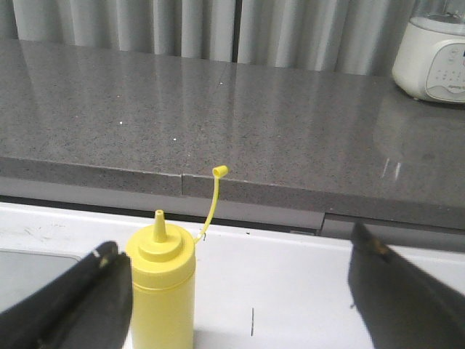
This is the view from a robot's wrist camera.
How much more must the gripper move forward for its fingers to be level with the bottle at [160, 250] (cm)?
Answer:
15 cm
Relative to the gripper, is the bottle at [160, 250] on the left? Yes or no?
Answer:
Yes
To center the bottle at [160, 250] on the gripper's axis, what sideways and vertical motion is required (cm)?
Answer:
Left: 6 cm, down: 10 cm
